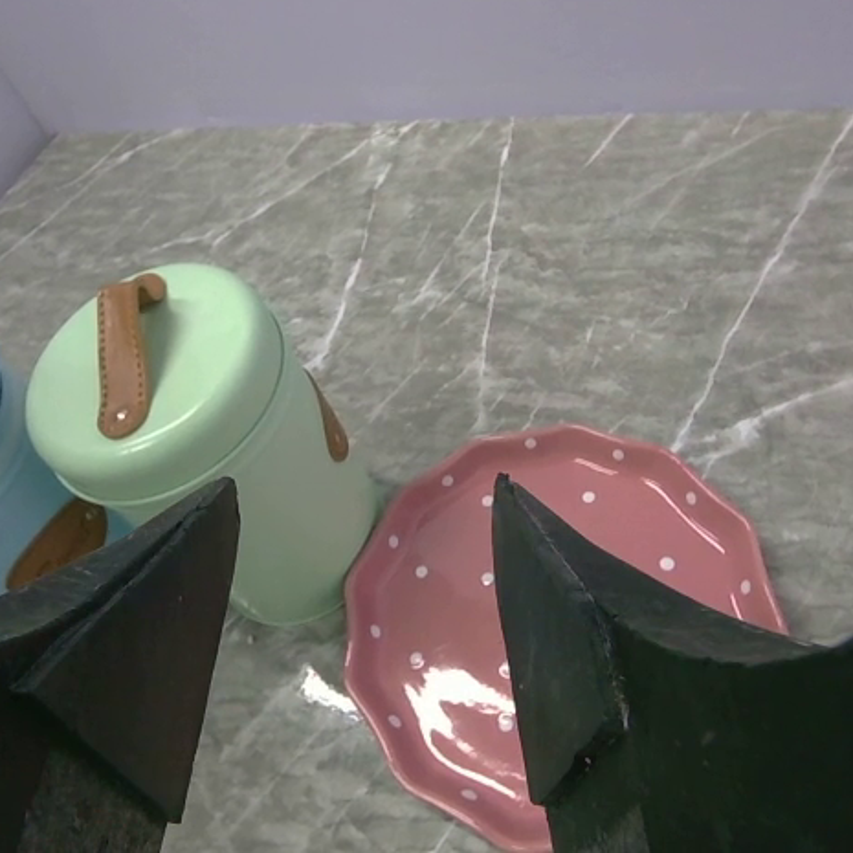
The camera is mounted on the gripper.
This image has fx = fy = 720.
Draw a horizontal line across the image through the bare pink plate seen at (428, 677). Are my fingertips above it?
yes
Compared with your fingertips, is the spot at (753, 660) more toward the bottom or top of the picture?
bottom
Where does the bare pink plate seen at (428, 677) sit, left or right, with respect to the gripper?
right
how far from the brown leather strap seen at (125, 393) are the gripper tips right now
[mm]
around 150 mm
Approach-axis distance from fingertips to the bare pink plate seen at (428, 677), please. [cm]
around 3.9 cm
